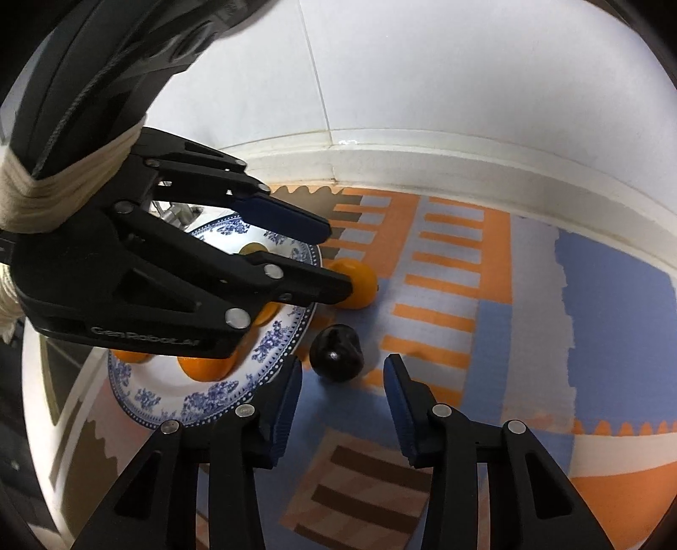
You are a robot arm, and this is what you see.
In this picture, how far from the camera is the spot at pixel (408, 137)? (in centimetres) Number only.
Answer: 22.3
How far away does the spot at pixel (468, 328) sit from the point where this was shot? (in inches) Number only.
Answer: 5.6
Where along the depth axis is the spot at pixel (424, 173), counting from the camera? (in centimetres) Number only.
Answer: 23.4
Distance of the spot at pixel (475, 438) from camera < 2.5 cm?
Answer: No.
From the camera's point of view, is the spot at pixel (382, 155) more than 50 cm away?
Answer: No.
